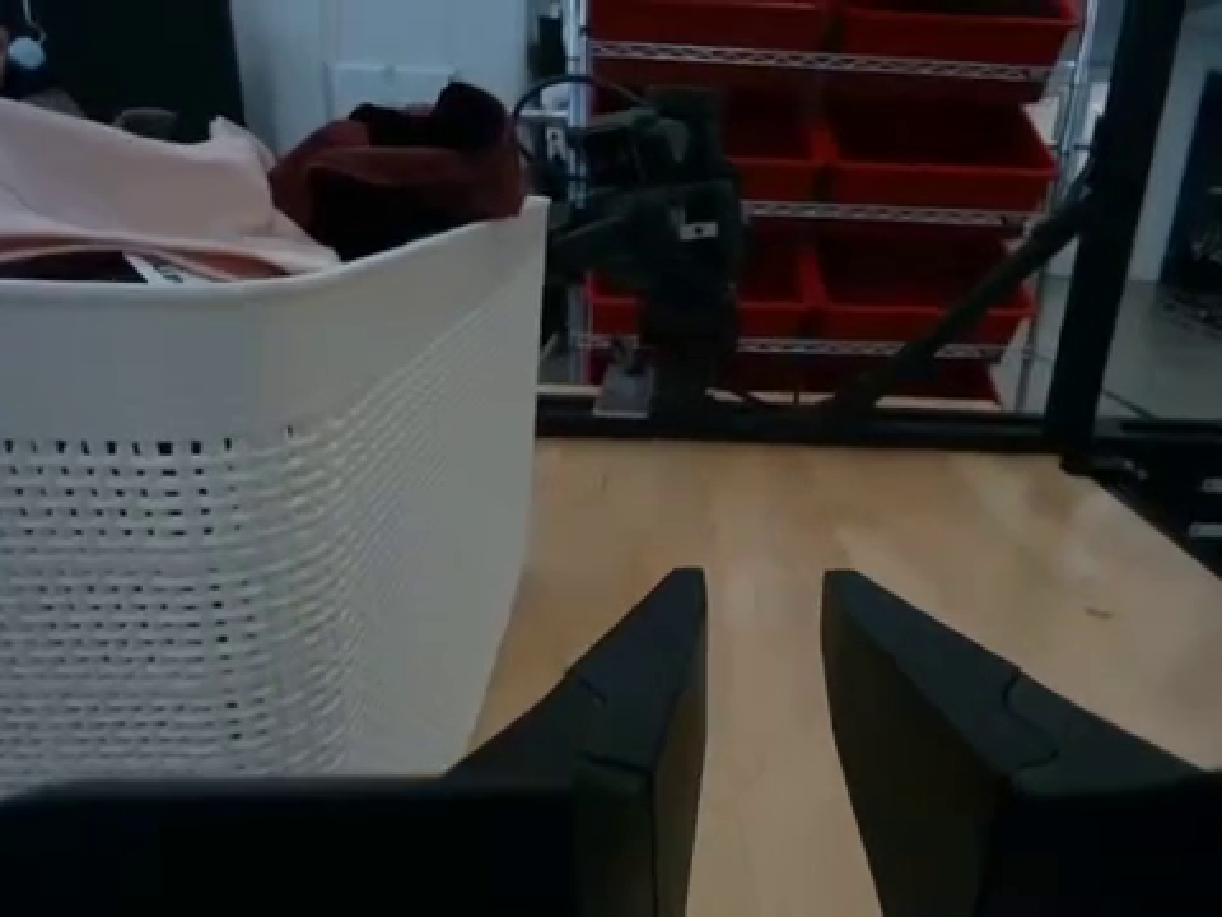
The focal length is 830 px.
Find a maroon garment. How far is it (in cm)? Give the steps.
Pixel: (395, 177)
Edge pixels: (275, 205), (513, 139)
Size in pixels = √((513 - 275)² + (205 - 139)²) = 247 px
Physical size ≈ 8.0 cm
Depth = focal length × physical size / size in pixels = 830 × 8.0 / 247 = 26.9 cm
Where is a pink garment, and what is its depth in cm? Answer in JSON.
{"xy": [16, 179], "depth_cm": 20.9}
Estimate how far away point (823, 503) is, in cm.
63.7
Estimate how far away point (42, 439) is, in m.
0.127
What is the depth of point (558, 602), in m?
0.475
